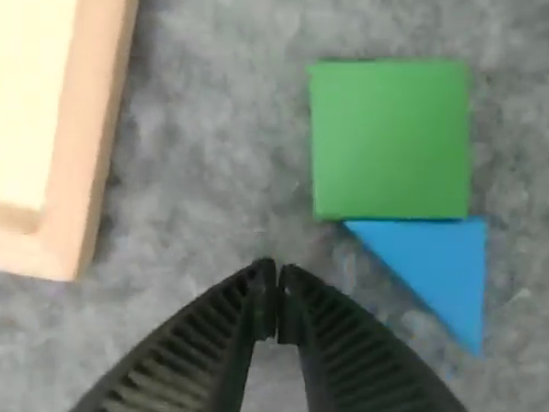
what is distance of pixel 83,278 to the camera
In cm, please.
12.5cm

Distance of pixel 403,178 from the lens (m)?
0.112m

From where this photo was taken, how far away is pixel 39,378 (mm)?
128mm

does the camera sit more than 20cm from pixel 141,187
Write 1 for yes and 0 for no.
0

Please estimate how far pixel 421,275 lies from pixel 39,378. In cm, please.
9.6cm

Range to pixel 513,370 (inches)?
5.1in

